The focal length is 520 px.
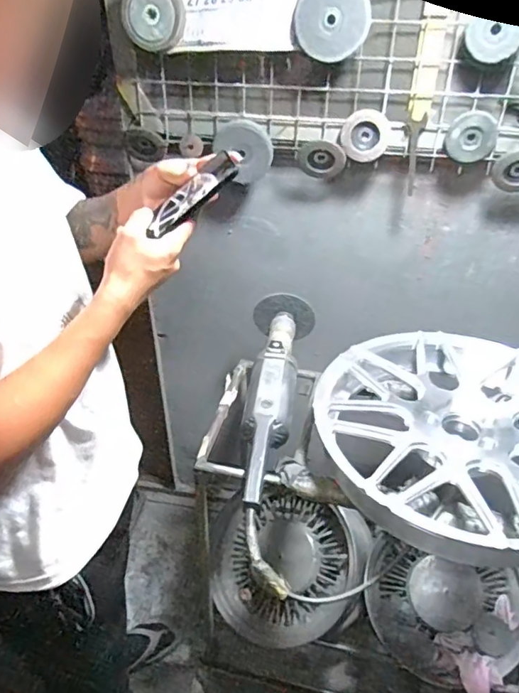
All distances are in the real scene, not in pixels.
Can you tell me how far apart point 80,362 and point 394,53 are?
2.421 feet

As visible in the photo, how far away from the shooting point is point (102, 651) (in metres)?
1.23

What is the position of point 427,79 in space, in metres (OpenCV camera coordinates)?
(0.287, -0.455, 0.905)

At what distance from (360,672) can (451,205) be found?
1042mm

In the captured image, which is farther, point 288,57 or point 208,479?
point 208,479

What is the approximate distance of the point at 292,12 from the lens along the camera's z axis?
0.86 m

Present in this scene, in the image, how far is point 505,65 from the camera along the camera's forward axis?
2.845ft

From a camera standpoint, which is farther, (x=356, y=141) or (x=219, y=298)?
(x=219, y=298)

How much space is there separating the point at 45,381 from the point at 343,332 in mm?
830

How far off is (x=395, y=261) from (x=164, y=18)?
0.63 meters

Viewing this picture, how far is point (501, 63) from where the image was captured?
2.847ft

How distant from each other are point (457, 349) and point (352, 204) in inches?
14.43

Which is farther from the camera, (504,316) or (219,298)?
(219,298)

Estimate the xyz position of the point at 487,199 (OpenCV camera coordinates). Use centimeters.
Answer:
(44.4, -28.6, 102.5)

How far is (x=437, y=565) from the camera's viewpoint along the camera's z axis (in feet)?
3.67

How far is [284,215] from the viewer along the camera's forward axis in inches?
45.02

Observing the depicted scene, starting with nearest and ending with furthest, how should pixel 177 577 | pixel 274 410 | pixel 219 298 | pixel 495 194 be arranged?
pixel 274 410, pixel 495 194, pixel 219 298, pixel 177 577

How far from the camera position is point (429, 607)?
1.10 meters

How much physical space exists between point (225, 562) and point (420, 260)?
81.4 centimetres

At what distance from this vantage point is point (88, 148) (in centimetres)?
217.1

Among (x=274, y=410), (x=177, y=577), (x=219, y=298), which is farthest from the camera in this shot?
(x=177, y=577)

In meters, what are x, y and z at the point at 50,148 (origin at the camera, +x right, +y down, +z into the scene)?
(-0.840, -0.794, 2.137)

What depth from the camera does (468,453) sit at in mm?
820
